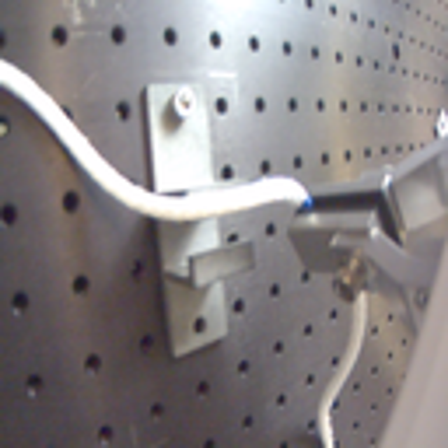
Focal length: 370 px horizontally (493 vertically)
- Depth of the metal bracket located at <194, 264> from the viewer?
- Its depth is about 13.3 cm.
